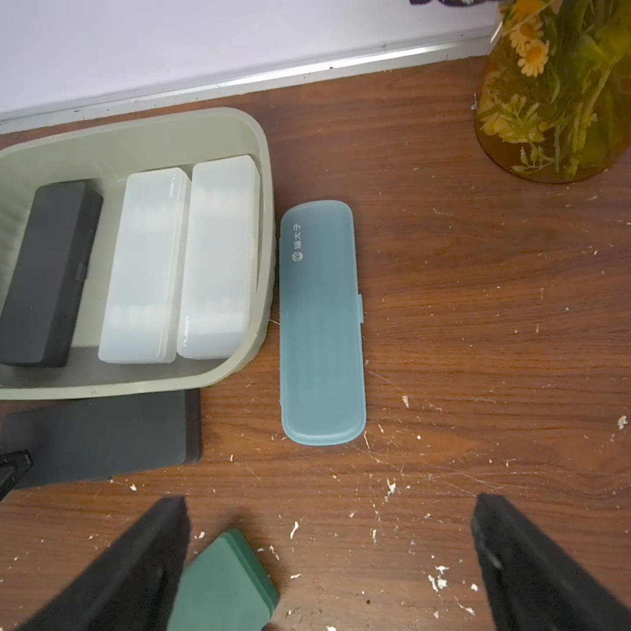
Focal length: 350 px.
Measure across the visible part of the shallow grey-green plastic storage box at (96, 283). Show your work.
True size ≈ 26.7 cm
Edge pixels: (84, 130), (106, 395)
Apparent size = √((106 − 84)² + (395 − 130)²) = 266 px
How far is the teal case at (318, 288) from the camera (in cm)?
31.3
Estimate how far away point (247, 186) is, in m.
0.368
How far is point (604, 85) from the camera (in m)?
0.247
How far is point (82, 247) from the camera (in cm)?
40.2
